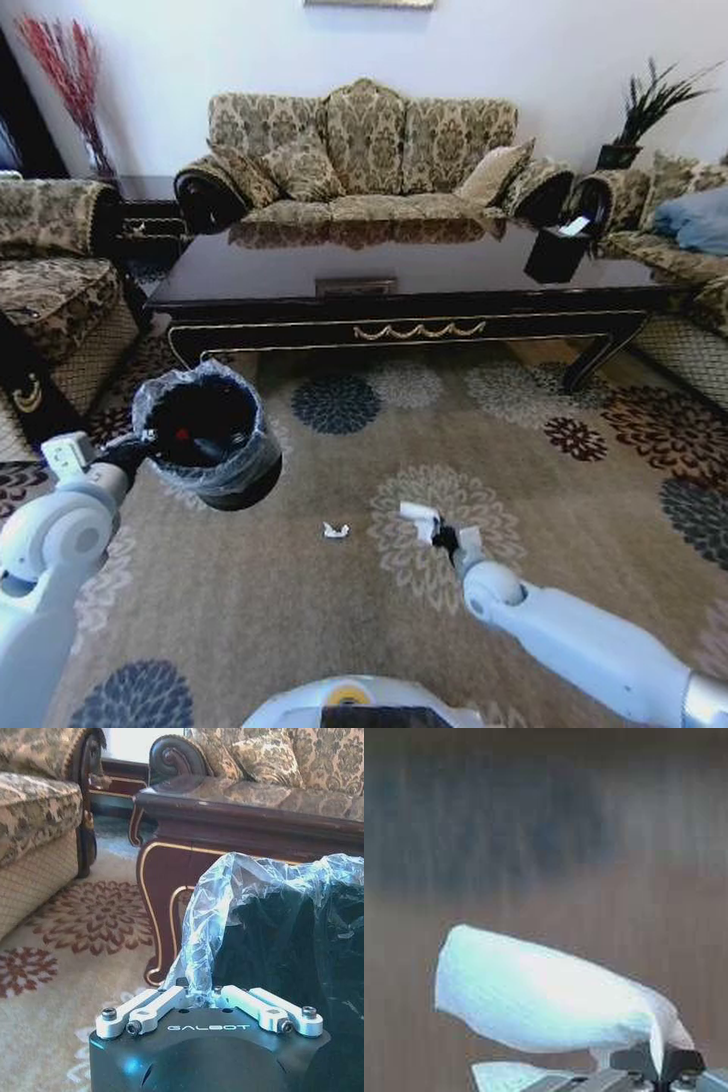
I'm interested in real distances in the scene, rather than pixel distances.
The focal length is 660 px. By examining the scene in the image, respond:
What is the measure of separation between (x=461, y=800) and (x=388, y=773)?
10.7cm

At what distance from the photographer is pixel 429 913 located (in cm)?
56.8

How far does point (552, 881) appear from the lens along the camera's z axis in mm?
616

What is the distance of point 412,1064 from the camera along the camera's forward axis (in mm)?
432

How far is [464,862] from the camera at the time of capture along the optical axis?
0.637 metres

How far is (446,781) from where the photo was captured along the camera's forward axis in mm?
770

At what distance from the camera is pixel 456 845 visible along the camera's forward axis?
26.07 inches

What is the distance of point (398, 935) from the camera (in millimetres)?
540

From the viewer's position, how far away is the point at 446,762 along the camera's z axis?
32.13 inches

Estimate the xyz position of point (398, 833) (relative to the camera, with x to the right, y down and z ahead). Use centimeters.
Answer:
(-14.4, -7.6, 67.6)

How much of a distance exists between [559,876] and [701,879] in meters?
0.134

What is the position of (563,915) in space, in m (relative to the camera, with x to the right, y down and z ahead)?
(0.016, 0.004, 0.570)

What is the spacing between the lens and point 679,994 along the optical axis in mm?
492

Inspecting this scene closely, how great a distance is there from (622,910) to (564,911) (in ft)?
0.166

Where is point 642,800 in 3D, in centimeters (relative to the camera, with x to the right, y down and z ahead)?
(11.1, -12.6, 75.1)
